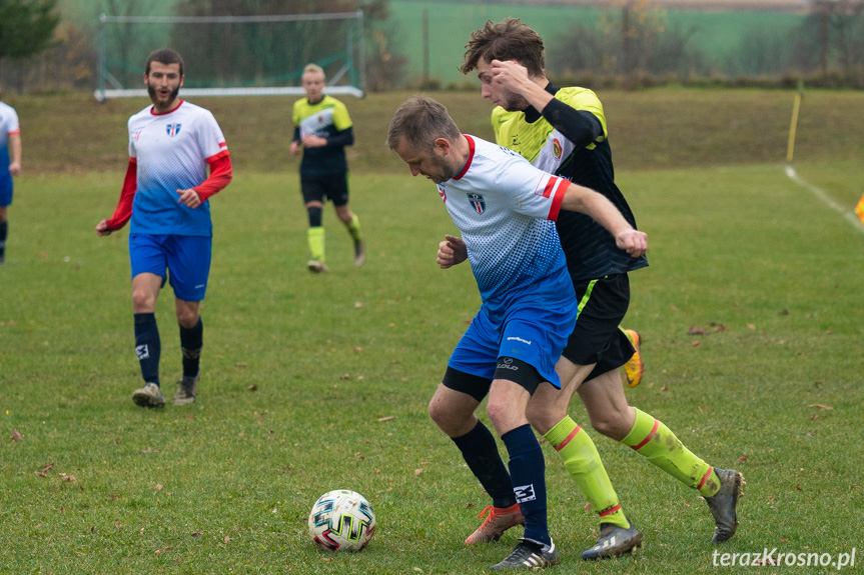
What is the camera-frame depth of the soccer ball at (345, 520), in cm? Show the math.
Edge pixels: (308, 521), (375, 521)
True span across the view ≈ 29.7 cm
Span in pixels = 375 - 308 = 67 px
Focal length ≈ 1860 px
Distance from the camera = focal length * true span / span in pixels = 1860 * 29.7 / 67 = 824.5 cm
